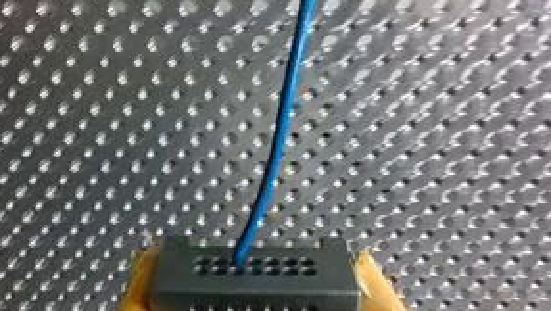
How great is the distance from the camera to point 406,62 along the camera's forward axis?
13.43 inches

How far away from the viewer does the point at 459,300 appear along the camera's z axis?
16.44 inches

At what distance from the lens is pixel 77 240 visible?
397 mm

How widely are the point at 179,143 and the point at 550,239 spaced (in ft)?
0.834

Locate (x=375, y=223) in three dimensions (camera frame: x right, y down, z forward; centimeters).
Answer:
(6.7, 4.6, 39.0)

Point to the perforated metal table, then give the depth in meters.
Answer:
(29, 89), 0.347 meters

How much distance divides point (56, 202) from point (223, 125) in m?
0.128

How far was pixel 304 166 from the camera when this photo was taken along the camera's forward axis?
370 mm

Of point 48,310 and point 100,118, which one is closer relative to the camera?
point 100,118

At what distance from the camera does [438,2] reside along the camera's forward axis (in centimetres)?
33.0

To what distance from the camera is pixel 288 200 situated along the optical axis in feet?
1.255

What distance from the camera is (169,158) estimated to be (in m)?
0.368

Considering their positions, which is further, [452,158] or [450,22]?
[452,158]

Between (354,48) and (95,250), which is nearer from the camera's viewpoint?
(354,48)

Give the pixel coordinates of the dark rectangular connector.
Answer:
(256, 283)

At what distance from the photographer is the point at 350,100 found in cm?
35.2

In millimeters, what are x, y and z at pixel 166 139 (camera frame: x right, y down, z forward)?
(-70, -10, 366)

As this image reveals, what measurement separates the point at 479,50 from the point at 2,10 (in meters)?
0.270

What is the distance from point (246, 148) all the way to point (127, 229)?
10.4 centimetres
